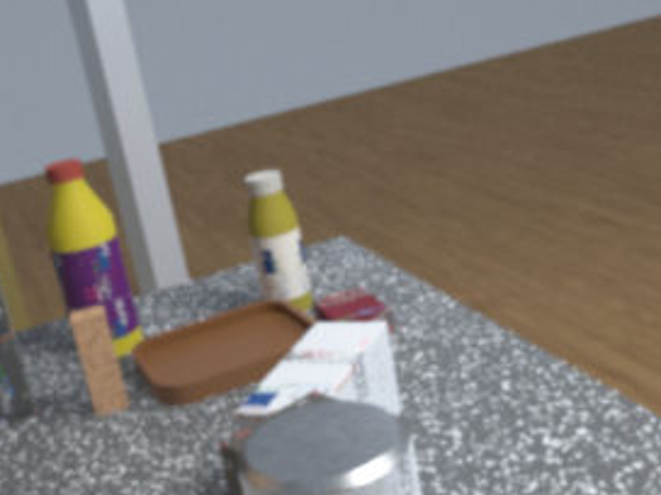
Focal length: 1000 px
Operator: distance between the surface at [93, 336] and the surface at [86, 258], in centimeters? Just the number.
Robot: 11.2
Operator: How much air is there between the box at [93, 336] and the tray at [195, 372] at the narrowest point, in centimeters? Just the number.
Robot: 1.8
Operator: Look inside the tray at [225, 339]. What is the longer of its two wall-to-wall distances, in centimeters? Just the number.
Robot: 12.9
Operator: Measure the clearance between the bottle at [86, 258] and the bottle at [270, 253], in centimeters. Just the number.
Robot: 11.0
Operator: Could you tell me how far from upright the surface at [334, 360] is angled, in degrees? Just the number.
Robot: 89
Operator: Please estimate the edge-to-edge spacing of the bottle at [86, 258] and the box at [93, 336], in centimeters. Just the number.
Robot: 9.1
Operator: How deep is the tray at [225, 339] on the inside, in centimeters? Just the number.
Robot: 1.1
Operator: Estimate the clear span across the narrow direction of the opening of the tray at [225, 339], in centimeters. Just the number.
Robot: 10.5
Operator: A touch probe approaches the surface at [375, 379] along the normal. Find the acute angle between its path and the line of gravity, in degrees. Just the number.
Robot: 90
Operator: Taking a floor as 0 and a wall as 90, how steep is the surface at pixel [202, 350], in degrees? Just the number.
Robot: 0
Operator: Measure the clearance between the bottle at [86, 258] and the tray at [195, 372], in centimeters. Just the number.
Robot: 2.6
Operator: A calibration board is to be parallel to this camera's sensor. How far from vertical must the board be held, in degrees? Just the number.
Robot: 18
